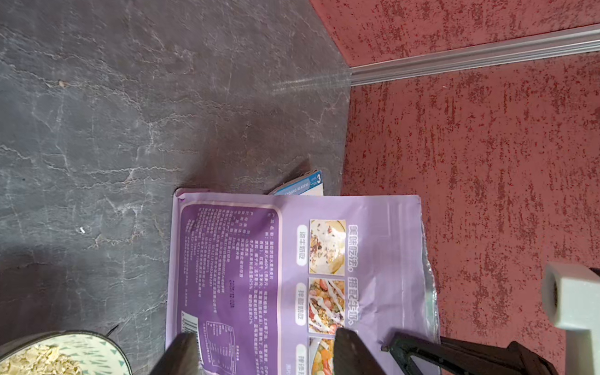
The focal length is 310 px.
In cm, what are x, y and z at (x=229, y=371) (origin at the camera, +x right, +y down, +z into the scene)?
(-6.5, 15.2, 27.8)

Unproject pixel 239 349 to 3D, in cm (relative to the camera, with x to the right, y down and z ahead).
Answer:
(-5.4, 13.0, 27.0)

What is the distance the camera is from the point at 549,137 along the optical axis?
2.090 ft

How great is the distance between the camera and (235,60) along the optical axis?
14.90 inches

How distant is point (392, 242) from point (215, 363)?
187mm

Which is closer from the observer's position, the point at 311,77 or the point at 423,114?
the point at 311,77

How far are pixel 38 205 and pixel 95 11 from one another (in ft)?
0.48

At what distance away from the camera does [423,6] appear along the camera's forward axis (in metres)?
0.59

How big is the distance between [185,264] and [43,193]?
127 millimetres

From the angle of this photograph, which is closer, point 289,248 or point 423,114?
point 289,248

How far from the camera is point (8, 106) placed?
0.584 ft

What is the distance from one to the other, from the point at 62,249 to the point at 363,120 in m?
0.71

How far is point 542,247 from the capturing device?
611 millimetres

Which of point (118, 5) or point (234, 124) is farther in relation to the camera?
point (234, 124)

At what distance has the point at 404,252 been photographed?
23.9cm

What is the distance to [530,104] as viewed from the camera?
2.163 ft

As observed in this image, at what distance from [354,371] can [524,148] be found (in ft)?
2.34

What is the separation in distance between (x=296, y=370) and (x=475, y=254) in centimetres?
51.9

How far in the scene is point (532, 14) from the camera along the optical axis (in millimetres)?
597

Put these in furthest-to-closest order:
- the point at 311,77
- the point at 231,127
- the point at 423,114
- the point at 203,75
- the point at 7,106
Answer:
the point at 423,114, the point at 311,77, the point at 231,127, the point at 203,75, the point at 7,106

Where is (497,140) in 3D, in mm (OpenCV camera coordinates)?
(391, -91, 672)

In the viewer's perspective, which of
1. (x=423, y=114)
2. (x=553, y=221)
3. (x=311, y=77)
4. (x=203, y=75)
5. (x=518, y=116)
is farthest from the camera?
(x=423, y=114)

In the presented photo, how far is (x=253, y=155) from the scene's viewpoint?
1.378 feet
